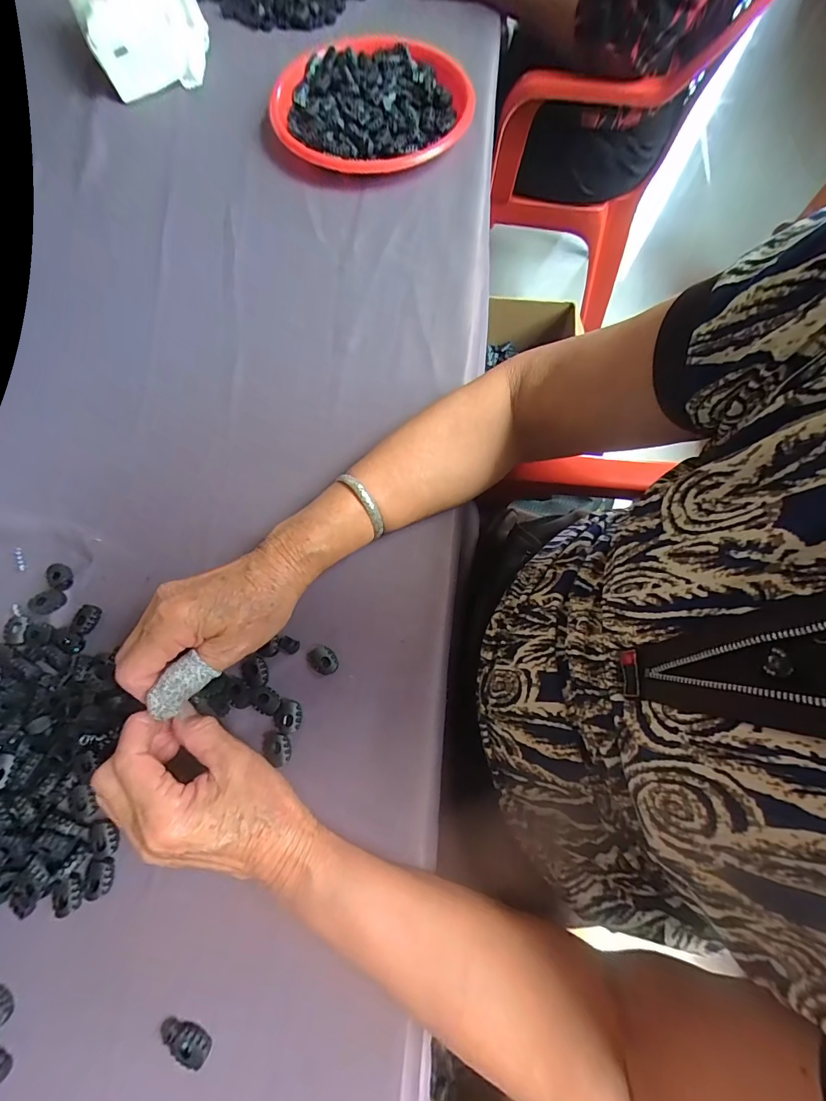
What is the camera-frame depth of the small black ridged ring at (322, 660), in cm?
31.3
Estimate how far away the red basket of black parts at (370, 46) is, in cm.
46.2
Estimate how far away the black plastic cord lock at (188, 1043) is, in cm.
25.1
